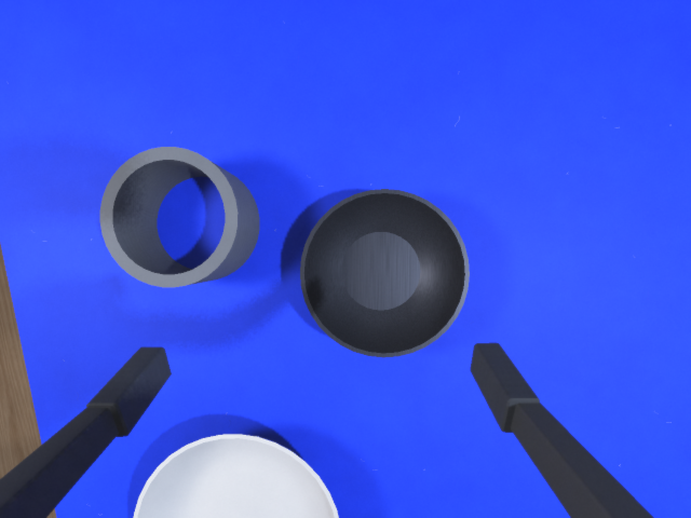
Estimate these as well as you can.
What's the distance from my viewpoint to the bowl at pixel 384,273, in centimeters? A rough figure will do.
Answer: around 25 cm
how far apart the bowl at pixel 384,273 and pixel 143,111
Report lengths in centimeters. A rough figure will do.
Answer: around 23 cm
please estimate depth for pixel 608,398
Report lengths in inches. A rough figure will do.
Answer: around 10 in
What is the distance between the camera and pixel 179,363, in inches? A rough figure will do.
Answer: around 10 in
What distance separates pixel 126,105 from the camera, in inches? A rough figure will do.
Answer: around 10 in
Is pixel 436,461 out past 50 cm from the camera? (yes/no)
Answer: no
